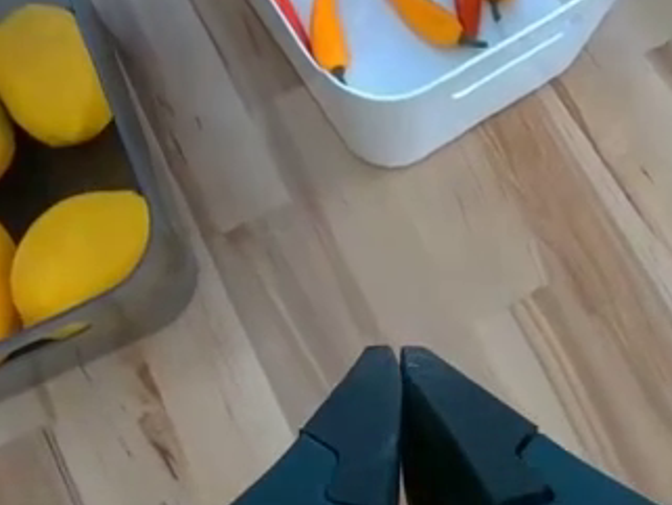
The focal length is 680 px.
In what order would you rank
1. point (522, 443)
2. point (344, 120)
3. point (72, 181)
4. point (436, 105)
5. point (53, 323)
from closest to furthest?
point (522, 443)
point (53, 323)
point (436, 105)
point (344, 120)
point (72, 181)

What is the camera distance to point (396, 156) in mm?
294

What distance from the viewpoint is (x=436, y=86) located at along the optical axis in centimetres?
23.2

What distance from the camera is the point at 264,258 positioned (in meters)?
0.305

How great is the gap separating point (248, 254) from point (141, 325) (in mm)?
55

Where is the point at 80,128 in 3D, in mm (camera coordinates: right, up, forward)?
(-111, 54, 295)

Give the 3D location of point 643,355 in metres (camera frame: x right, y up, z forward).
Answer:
(0.128, -0.043, 0.280)

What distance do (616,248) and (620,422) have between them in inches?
2.90

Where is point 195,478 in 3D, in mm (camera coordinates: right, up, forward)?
(-58, -94, 281)

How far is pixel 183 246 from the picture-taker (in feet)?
1.003

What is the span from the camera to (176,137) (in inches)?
12.82

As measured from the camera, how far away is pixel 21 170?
1.066ft

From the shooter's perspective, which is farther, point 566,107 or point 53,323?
point 566,107

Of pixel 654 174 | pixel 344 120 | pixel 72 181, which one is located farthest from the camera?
pixel 72 181

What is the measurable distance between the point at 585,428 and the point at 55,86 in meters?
0.261

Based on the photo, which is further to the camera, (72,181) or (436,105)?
(72,181)

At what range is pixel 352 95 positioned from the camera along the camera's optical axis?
0.234m

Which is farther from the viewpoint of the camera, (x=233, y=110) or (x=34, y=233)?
(x=233, y=110)

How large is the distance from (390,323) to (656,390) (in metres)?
0.112

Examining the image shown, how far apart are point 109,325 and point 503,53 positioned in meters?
0.177

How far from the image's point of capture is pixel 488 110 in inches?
11.86

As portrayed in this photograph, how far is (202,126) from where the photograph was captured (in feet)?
1.069

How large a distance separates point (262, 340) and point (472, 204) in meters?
0.110
